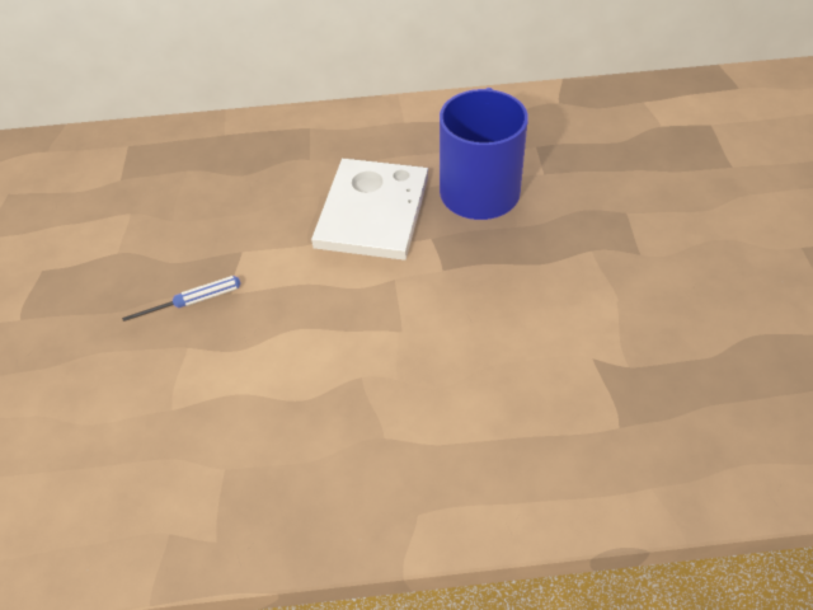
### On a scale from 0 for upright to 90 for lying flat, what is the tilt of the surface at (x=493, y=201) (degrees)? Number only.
0

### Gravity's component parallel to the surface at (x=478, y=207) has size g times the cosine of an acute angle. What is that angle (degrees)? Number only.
0

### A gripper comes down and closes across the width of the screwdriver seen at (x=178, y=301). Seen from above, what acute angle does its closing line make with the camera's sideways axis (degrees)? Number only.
69

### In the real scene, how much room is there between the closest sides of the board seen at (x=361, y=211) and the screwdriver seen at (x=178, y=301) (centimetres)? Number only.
8

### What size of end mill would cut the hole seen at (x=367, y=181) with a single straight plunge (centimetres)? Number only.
3

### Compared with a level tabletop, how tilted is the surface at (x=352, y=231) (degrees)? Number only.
0

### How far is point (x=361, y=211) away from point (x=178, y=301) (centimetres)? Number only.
19

